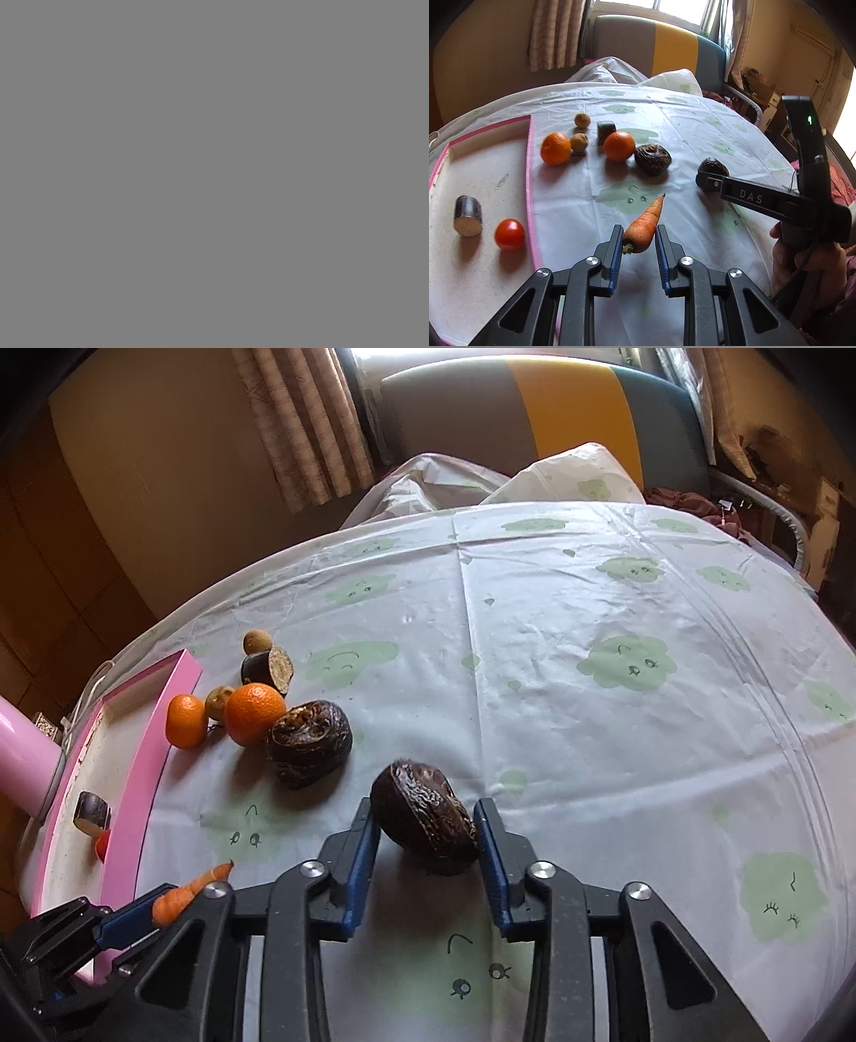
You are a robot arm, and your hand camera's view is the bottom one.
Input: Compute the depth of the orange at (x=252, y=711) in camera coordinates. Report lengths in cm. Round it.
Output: 16 cm.
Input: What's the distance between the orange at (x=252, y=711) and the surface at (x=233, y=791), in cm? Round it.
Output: 5 cm.
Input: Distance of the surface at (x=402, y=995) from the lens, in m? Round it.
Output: 0.09 m.
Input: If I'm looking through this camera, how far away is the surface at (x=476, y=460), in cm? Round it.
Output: 70 cm.
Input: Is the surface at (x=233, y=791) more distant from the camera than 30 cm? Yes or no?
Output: No.
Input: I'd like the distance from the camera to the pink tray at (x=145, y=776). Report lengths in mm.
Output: 173 mm.
